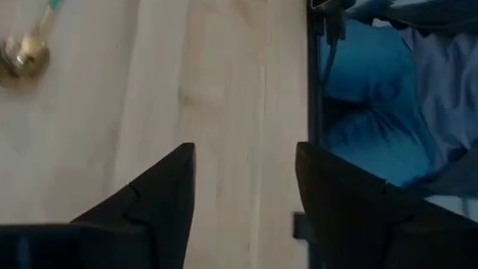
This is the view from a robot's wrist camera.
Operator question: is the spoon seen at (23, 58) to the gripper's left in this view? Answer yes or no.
Yes
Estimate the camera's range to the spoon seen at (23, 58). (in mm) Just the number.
235
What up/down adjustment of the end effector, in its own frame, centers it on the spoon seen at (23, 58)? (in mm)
6 up
